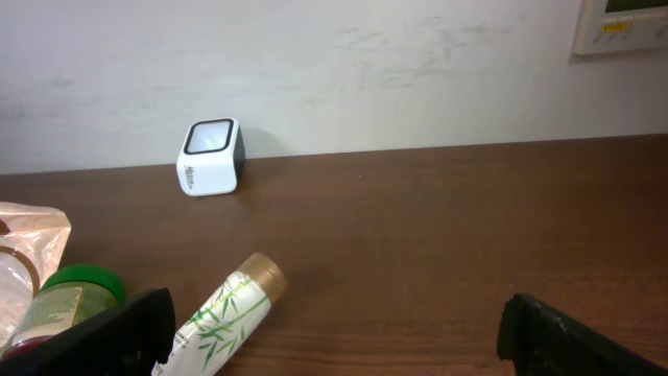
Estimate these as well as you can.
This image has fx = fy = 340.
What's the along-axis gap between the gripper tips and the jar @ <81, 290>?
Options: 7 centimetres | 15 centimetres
15 centimetres
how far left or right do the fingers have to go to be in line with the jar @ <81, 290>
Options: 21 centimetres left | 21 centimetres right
21 centimetres left
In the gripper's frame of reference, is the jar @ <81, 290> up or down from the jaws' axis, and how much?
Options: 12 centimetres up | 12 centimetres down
12 centimetres down
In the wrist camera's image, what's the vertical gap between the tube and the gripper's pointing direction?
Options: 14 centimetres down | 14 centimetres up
14 centimetres down
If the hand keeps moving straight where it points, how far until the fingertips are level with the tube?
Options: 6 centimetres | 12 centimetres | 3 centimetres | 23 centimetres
12 centimetres
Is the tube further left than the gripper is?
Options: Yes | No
Yes
